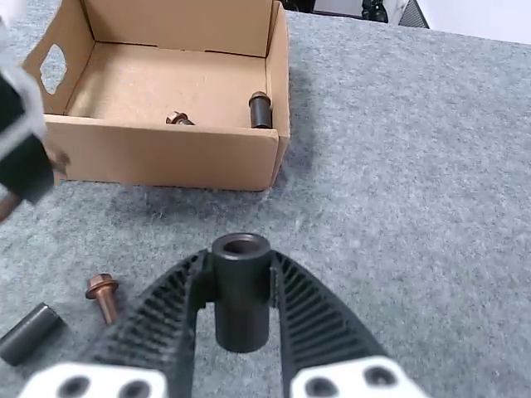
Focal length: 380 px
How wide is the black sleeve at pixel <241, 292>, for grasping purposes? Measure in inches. 0.7 inches
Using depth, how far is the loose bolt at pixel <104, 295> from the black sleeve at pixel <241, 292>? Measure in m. 0.145 metres
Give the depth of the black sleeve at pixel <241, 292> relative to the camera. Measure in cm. 12.3 centimetres
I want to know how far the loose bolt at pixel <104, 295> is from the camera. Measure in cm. 23.2 centimetres
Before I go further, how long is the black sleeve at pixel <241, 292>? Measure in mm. 43 millimetres
